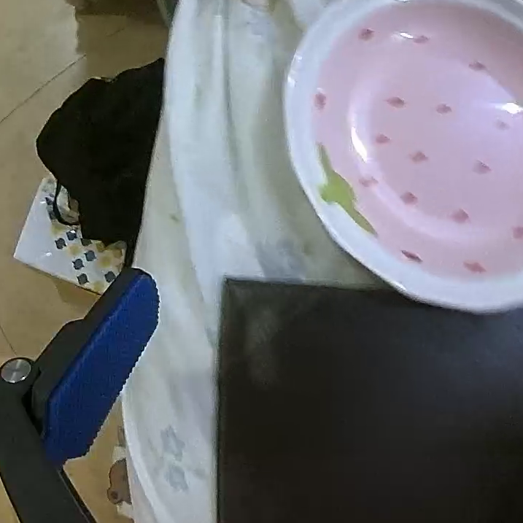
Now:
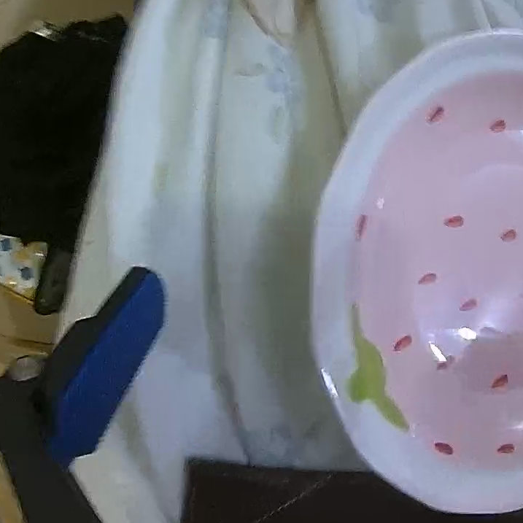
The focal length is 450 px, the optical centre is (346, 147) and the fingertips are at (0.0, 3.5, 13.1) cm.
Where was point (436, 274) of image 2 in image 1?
[388, 137]
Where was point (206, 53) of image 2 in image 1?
[215, 23]
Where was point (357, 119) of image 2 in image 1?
[303, 39]
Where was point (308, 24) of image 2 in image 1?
[277, 0]
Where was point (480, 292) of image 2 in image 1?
[427, 149]
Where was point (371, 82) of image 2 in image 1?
[314, 19]
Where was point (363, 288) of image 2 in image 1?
[327, 139]
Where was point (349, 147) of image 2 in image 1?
[302, 53]
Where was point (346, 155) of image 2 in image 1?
[301, 58]
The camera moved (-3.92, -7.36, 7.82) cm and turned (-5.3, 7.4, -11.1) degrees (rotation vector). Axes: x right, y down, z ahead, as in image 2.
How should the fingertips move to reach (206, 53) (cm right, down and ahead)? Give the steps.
Same point in image 1: (215, 23)
Lens distortion: too large to triangulate
Depth by eye ≈ 14.0 cm
Right of the camera ≈ -4.6 cm
Down from the camera ≈ -3.1 cm
Offset = (right, down, depth) - fingertips = (-4.6, -3.1, 14.0) - (0.0, 3.5, 13.1) = (-4.6, -6.6, 0.9) cm
Between the fingers? no
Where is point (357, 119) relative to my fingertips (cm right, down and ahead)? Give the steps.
Same point in image 1: (303, 39)
Lens distortion: small
Corrected for the turn = (303, 39) rotated by (5.3, -7.4, 11.1) degrees = (269, -21)
Parallax in y = -21 - 119 = -140 px
Pixels from centre = -21 - 147 = -168 px
Depth = (focal length × move down - pixels from centre × move ahead) / parallax = (450 × (-7.36) - (-168) × 7.82) / (-140) = (-3312 - (-1313.76)) / (-140) = -1998.24 / (-140) = 14.3 cm
Right of the camera = (x - centre x) × depth / focal length = (357 - 346) × 14.3 / 450 = 0.3 cm
Down from the camera = (y - centre y) × depth / focal length = (119 - 147) × 14.3 / 450 = -0.9 cm
Offset = (right, down, depth) - fingertips = (0.3, -0.9, 14.3) - (0.0, 3.5, 13.1) = (0.3, -4.4, 1.2) cm
Between the fingers? no
